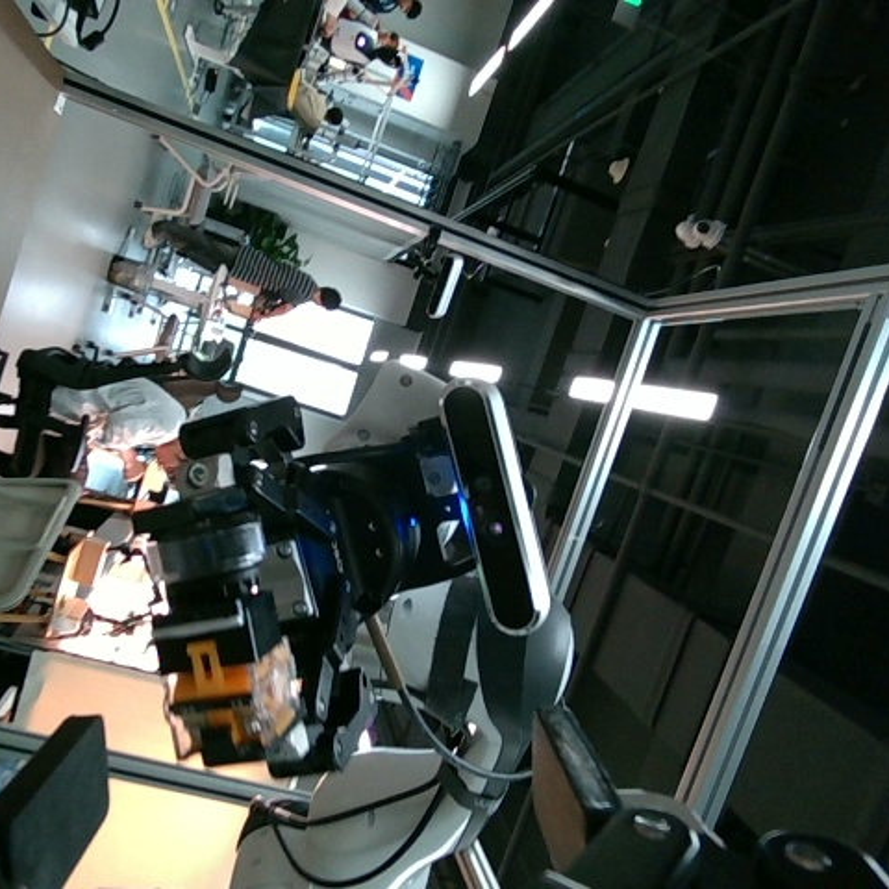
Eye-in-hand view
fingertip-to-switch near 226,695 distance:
75 mm
